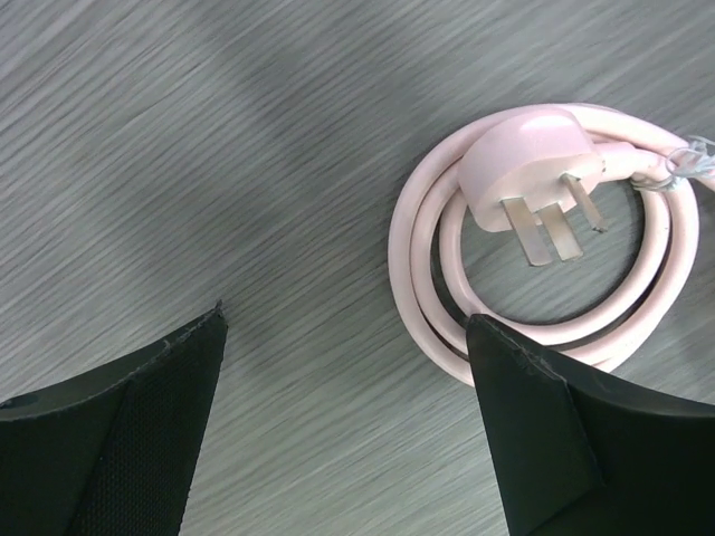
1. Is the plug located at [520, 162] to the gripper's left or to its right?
Looks like right.
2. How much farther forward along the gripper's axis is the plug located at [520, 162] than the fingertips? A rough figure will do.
1 cm more.
